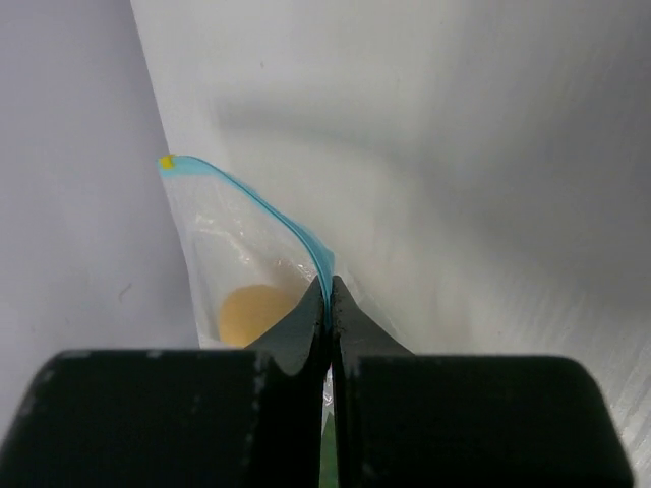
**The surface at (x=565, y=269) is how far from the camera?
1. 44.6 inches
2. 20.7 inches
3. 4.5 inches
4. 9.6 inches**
3

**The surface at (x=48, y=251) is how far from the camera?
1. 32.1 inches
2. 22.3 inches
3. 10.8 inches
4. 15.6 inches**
2

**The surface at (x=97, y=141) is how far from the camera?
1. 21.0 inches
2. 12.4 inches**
1

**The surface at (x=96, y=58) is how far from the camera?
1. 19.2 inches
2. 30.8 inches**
1

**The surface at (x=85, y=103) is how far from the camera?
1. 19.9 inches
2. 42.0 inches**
1

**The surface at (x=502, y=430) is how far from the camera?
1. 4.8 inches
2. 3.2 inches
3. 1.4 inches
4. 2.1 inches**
3

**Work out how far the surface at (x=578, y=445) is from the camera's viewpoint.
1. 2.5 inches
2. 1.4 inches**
2

